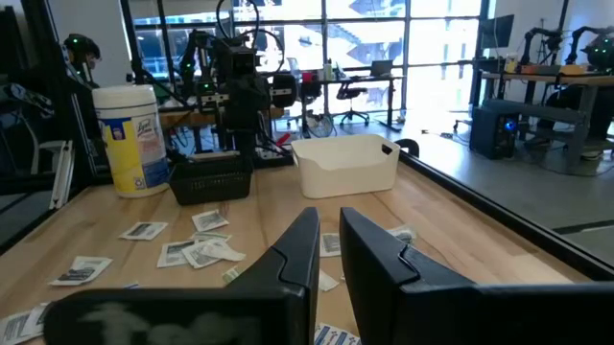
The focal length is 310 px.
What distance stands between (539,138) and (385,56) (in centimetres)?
196.3

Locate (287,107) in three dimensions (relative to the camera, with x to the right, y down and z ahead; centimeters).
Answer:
(-3.6, -12.2, 60.1)

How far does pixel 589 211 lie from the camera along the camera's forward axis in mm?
2019

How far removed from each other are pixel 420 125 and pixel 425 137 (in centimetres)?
18.7

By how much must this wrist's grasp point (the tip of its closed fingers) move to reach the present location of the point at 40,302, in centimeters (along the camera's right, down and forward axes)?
(-30.4, 12.7, 23.4)

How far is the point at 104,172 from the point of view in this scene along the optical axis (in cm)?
69.8

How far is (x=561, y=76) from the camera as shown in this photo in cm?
224.3

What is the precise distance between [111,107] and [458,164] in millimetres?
3016

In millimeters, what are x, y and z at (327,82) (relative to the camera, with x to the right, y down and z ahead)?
(240, -985, 3480)

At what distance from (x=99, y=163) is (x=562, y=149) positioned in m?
4.003

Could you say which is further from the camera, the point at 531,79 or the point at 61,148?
the point at 531,79

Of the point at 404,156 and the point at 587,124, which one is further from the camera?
the point at 587,124

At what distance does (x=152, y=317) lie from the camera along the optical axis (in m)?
0.035

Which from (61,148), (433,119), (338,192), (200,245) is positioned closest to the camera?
(200,245)

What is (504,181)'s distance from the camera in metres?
2.529

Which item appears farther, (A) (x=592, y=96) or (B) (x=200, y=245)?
(A) (x=592, y=96)

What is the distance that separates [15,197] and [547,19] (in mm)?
4327

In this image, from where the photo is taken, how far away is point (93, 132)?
678 millimetres

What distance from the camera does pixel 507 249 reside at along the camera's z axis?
397 millimetres

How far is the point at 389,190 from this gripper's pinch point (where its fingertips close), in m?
0.508

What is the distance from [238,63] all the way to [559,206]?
245.1 cm

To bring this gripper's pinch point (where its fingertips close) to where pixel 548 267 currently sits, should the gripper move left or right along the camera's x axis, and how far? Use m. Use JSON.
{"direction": "right", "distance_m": 0.273}

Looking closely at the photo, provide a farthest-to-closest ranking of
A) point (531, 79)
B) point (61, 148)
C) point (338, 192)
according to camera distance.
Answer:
point (531, 79)
point (61, 148)
point (338, 192)

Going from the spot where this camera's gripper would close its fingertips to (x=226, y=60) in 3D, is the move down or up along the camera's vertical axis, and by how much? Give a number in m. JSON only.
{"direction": "up", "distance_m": 0.215}

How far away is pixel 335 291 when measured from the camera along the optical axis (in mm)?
342

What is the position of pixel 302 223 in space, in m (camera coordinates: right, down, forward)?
(-0.001, 0.015, 0.091)

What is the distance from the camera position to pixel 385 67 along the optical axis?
12.546 feet
